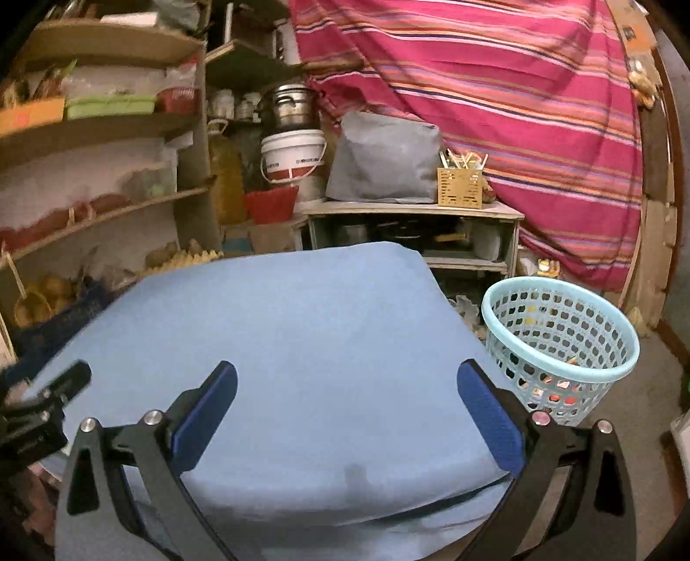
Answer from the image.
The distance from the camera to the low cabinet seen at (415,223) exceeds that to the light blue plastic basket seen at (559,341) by 63.3cm.
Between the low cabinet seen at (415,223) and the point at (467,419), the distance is 89.2cm.
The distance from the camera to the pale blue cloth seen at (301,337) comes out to 32.7cm.
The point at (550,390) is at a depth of 20.7cm.
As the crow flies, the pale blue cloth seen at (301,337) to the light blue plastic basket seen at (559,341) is 44.4cm.
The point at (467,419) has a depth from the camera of 18.4cm.
